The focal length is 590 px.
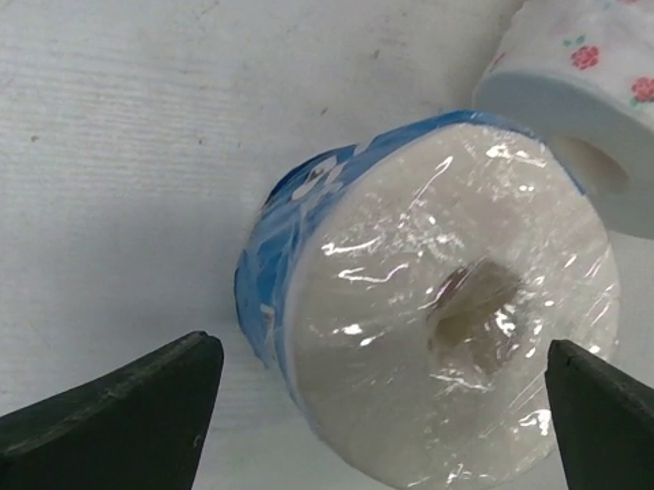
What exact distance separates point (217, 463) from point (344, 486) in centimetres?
6.1

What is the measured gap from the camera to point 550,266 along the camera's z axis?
17.1cm

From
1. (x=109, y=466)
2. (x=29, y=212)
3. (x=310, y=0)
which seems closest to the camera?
(x=109, y=466)

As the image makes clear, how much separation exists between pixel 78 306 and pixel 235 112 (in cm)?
9.7

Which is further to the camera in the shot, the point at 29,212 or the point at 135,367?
the point at 29,212

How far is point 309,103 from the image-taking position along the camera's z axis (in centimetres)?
25.4

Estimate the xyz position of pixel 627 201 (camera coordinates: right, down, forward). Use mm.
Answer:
(124, -18, 232)

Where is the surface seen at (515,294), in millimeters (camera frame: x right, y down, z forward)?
(56, 14, 169)

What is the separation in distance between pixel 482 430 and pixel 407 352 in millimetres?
36

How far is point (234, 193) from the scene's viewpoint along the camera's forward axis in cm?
24.9

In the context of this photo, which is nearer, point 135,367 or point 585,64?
point 135,367

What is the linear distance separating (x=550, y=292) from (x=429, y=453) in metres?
0.060

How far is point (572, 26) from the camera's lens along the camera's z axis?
19.5cm

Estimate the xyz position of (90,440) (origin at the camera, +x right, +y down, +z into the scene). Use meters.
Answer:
(-0.035, 0.029, 0.092)

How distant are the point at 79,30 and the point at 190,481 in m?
0.173

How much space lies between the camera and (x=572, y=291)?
0.174 meters

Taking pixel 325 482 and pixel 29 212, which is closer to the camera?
pixel 29 212

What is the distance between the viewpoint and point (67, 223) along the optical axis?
0.767ft

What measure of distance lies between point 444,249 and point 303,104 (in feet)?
0.385

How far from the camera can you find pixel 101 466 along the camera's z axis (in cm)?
9.4

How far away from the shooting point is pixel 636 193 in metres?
0.221

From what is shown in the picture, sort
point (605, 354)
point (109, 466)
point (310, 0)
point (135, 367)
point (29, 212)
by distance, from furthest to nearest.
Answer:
point (310, 0) → point (29, 212) → point (605, 354) → point (135, 367) → point (109, 466)

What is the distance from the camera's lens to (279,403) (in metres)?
0.261
